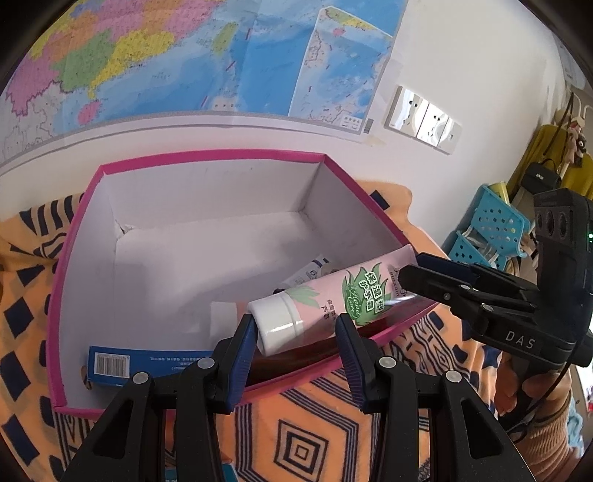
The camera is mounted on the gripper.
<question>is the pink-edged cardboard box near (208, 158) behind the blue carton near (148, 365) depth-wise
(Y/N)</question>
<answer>Y</answer>
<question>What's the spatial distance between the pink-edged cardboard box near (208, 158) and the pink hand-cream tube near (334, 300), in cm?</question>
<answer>21.1</answer>
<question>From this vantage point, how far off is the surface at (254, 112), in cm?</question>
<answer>24.8</answer>
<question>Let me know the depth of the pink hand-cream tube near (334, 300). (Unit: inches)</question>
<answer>5.1</answer>
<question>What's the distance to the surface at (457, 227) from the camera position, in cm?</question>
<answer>73.3</answer>
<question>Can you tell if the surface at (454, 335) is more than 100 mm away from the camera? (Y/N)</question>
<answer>Y</answer>
